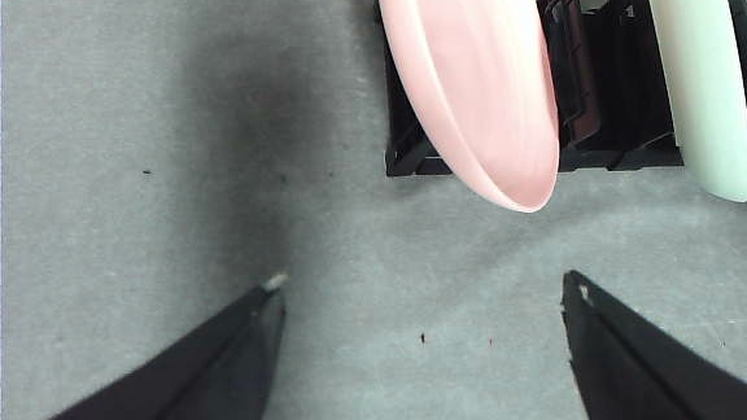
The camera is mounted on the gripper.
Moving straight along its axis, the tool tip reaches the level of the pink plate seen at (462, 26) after 23.0 centimetres.
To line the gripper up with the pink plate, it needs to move 2.0 centimetres to the right.
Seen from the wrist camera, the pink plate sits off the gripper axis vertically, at 2.1 centimetres up.
